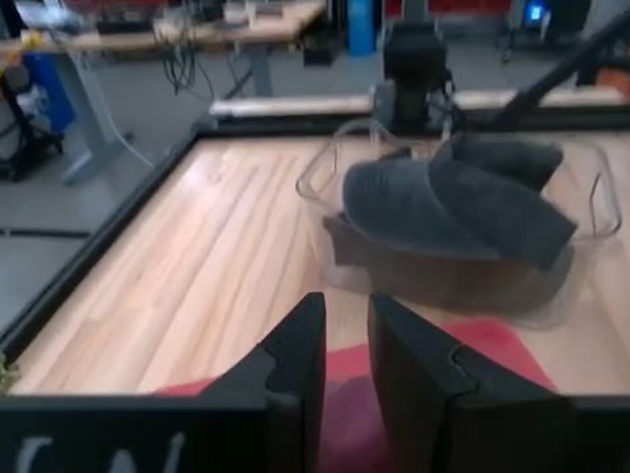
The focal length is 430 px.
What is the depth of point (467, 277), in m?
0.365
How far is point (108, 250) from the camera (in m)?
0.520
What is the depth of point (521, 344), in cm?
27.6
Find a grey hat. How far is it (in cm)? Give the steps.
Location: (456, 205)
Edge pixels: (345, 179), (556, 209)
Size in the image = √((556 - 345)² + (209 - 179)²) = 213 px
Real size ≈ 17.0 cm
Distance = focal length · real size / size in the image = 430 · 17.0 / 213 = 34.3 cm
